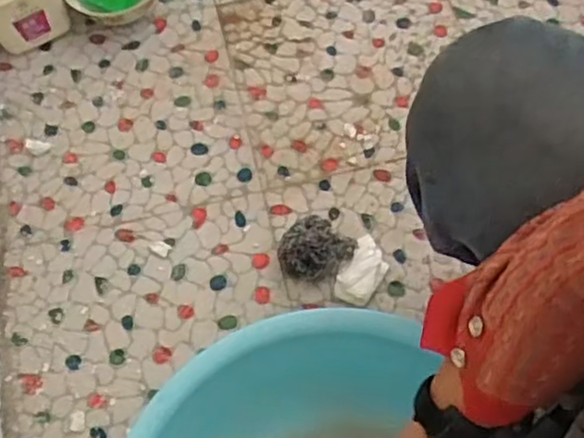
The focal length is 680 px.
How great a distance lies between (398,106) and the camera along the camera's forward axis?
2.681ft

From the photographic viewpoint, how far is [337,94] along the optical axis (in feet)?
2.72

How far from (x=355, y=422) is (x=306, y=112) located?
1.245 feet

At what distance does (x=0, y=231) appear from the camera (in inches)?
30.37

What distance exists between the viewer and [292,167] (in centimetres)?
79.2

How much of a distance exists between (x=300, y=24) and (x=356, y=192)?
0.26 m

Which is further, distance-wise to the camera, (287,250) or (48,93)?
(48,93)

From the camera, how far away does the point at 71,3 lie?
86.1cm

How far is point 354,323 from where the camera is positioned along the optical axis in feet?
1.91

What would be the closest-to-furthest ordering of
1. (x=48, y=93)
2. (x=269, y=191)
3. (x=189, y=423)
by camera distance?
1. (x=189, y=423)
2. (x=269, y=191)
3. (x=48, y=93)

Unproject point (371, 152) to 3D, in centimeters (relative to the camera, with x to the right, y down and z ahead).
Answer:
(9.3, -7.7, 78.9)

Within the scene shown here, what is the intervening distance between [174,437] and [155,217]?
0.908 ft

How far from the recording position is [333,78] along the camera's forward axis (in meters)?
0.84

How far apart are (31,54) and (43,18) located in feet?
0.18

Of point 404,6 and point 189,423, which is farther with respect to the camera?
point 404,6

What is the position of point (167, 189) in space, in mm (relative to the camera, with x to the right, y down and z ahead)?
(-142, -34, 787)

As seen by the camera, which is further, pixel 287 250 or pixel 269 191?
pixel 269 191

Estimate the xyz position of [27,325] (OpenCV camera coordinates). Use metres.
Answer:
(-0.280, 0.113, 0.722)

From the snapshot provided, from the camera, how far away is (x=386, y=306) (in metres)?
0.70

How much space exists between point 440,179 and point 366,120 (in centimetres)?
38.7

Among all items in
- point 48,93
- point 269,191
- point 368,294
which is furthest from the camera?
point 48,93

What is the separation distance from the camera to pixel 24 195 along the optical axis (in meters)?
0.79

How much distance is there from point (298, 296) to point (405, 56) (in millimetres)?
344
